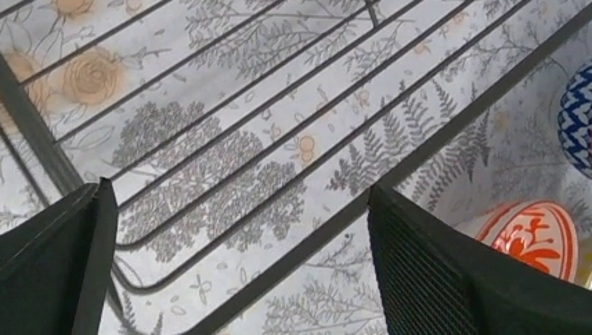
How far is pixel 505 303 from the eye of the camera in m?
0.076

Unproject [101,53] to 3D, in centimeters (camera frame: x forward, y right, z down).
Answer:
(28.6, -9.7, -5.7)

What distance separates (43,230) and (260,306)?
11.39 inches

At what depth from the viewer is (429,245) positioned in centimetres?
10.3

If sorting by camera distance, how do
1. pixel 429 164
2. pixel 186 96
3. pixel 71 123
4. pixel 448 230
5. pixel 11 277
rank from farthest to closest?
pixel 429 164, pixel 186 96, pixel 71 123, pixel 448 230, pixel 11 277

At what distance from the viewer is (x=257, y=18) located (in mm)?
333

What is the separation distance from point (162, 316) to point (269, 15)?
0.183 metres

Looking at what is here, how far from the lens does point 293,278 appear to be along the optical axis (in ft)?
1.290

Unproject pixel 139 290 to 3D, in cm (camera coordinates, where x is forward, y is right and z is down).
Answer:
(33.1, -8.8, 6.8)

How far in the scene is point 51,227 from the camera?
0.345 feet

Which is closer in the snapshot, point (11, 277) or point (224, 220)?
point (11, 277)

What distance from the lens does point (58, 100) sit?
11.05 inches

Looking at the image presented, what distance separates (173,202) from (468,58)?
0.243 metres

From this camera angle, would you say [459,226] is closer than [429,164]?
No

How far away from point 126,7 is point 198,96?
62 millimetres

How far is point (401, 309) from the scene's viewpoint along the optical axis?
0.121 m

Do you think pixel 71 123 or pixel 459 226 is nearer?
pixel 71 123

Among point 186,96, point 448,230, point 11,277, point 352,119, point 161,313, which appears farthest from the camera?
point 352,119

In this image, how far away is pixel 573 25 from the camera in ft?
1.498

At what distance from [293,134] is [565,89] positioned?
0.275 m

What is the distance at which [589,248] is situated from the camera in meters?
0.516

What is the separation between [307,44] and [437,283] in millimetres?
261

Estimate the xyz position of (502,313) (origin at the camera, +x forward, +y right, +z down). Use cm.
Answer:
(7.5, 2.5, 1.7)
